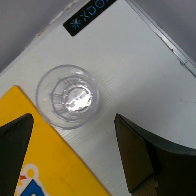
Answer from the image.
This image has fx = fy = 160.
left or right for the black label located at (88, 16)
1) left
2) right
2) right
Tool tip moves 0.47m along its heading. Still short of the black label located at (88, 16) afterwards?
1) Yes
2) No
2) No
